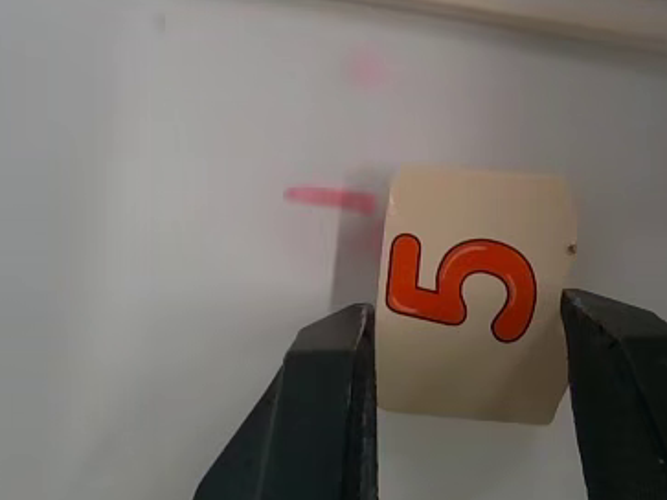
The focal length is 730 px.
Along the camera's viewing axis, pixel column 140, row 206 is 0.12 m out.
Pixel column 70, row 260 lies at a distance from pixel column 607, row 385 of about 0.08 m.
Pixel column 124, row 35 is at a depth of 0.12 m.
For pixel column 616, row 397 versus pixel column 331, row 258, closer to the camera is pixel column 616, row 397.
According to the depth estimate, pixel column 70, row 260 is 0.12 m from the camera.
